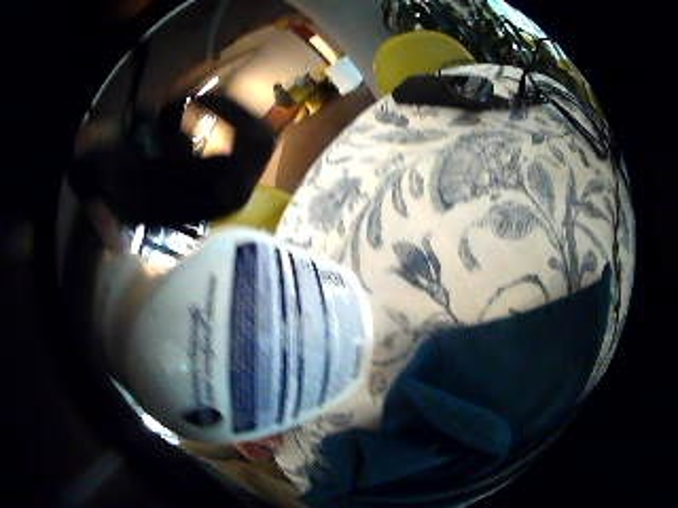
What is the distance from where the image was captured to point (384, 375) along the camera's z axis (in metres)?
0.10

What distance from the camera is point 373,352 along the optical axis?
0.12 m

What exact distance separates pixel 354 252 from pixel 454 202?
0.10 metres

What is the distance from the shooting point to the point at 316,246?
0.641 ft

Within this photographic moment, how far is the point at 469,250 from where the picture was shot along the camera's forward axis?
0.10 m

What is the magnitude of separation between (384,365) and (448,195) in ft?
0.49

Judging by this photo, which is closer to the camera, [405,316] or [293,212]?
[405,316]

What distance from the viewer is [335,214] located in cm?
19.3

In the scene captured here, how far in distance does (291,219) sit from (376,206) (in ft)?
0.47

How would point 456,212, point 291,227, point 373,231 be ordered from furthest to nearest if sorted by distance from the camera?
point 291,227 > point 373,231 > point 456,212

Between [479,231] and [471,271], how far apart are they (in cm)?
3.1

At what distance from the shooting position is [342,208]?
0.19 m

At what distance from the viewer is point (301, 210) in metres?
0.23

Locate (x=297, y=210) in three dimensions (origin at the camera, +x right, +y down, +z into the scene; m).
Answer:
(-0.073, -0.054, 0.241)

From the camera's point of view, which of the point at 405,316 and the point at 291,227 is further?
the point at 291,227

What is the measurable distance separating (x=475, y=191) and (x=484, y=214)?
2.3cm

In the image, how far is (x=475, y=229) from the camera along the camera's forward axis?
0.324ft

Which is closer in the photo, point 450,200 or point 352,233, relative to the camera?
point 450,200

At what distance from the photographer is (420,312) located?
0.11m

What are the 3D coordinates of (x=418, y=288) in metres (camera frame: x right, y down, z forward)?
(0.057, 0.034, 0.115)

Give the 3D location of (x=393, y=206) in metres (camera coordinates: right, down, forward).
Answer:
(0.048, -0.038, 0.150)

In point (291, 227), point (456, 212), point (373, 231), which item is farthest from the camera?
point (291, 227)

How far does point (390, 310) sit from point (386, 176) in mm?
136
